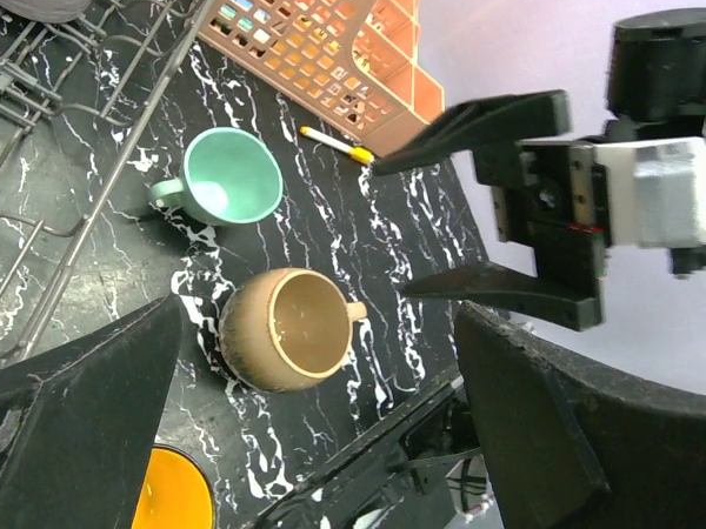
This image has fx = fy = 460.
Asked which side of the cream ceramic mug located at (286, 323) the handle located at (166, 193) is on, which answer would be a lie, right or left?
right

A curtain is raised over the photo from its bottom edge. Which of the handle or the cream ceramic mug gets covered first?
the cream ceramic mug

If I tell you to grab whichever is farther right in the image, which do you take, the handle or the cream ceramic mug?
the cream ceramic mug

